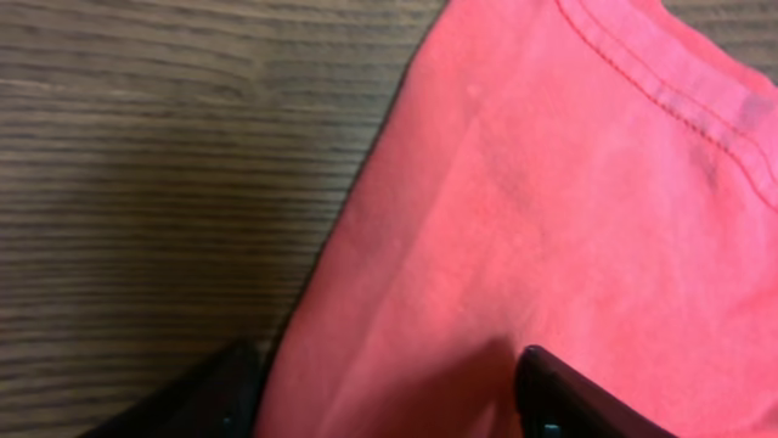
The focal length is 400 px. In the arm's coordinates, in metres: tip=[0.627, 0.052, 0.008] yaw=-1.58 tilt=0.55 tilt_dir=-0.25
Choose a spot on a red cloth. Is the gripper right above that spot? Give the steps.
Red cloth: at (557, 224)
Going straight down, the gripper lands at: (383, 352)
Offset right in the picture ≈ 0.049 m
Offset up in the picture ≈ 0.034 m
Picture right, in the arm's axes = (cos(yaw), sin(yaw)) = (cos(-1.58), sin(-1.58)) = (-0.009, -1.000)
Picture up, in the arm's axes = (-sin(yaw), cos(yaw)) = (1.000, -0.009)
Move = offset right × picture right + offset up × picture up = 0.049 × (-0.009, -1.000) + 0.034 × (1.000, -0.009) = (0.034, -0.049) m
Goal = tip + move = (0.627, 0.052) + (0.034, -0.049) = (0.661, 0.003) m
Length of the move = √(0.034² + (-0.049)²) = 0.060 m
Lined up (within 0.02 m)? 0.060 ≥ 0.02, so no
